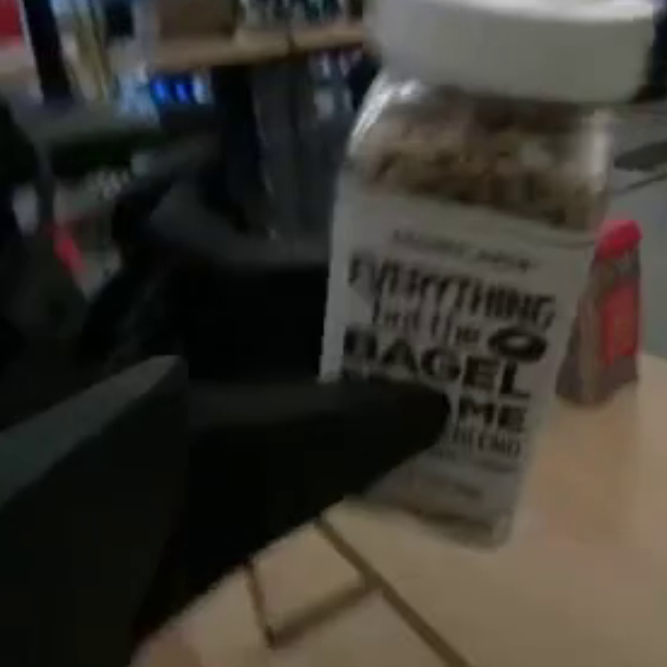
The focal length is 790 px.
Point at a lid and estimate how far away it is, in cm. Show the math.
Location: (491, 20)
Edge pixels: (369, 2), (652, 39)
Size in the image = √((652 − 369)² + (39 − 2)²) = 285 px
True size ≈ 4.4 cm
Depth = focal length × true size ÷ size in the image = 790 × 4.4 ÷ 285 = 12.2 cm
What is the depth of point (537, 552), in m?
0.282
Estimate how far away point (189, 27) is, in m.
2.798
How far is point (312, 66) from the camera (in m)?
2.796
